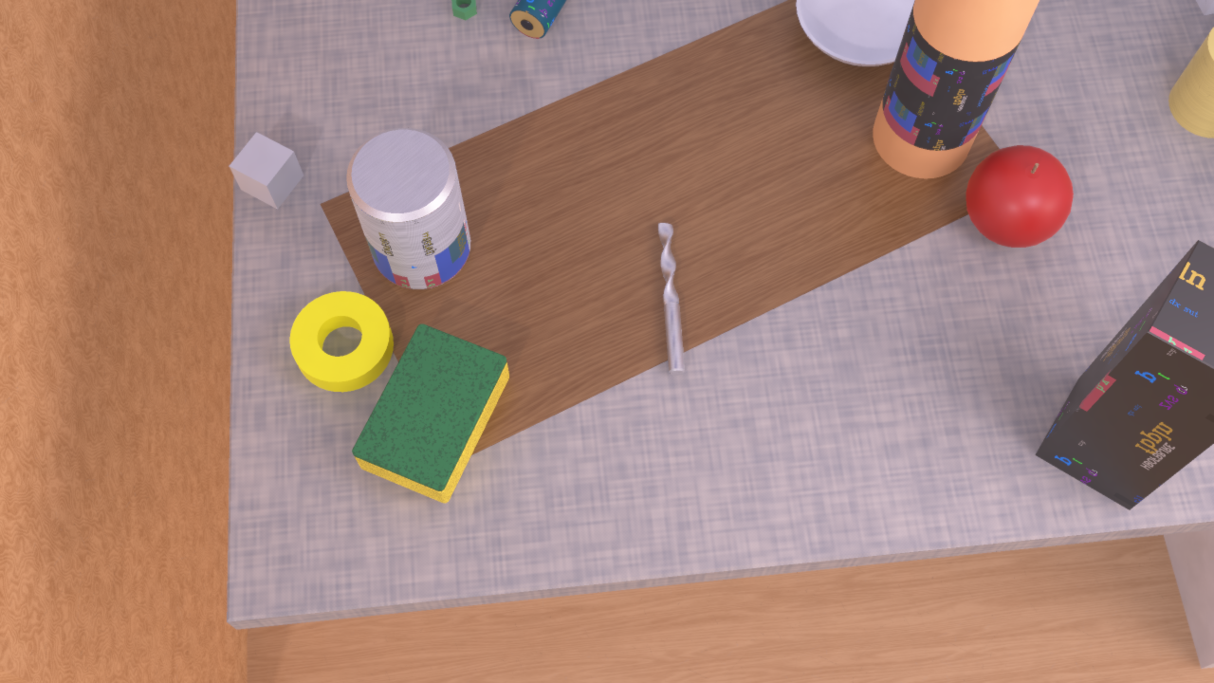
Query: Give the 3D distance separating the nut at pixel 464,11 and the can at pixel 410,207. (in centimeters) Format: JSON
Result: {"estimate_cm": 26.0}
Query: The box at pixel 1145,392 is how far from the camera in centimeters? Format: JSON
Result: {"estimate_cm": 77.1}
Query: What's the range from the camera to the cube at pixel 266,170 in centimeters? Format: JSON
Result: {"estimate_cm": 97.1}
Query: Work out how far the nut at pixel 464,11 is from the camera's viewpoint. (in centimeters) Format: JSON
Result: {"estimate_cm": 105.9}
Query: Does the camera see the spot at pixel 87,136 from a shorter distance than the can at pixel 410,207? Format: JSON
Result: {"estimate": false}
